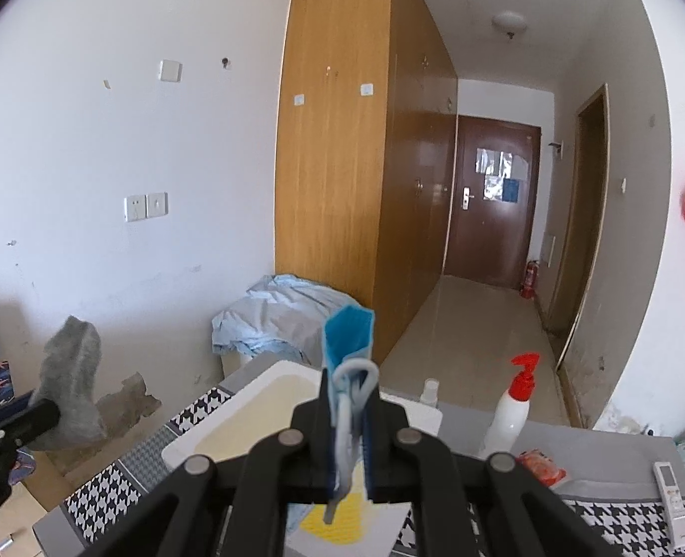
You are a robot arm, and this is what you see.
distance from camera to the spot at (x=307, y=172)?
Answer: 145 cm.
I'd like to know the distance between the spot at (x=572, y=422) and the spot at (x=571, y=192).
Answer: 192 cm.
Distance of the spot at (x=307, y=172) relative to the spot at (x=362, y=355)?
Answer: 147 cm.
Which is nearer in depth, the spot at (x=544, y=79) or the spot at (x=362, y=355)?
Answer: The spot at (x=362, y=355).
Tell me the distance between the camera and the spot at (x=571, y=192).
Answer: 205 cm.
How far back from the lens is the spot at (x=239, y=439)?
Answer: 23 cm.
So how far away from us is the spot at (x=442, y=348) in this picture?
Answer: 209 cm.
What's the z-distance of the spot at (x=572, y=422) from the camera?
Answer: 119 cm.
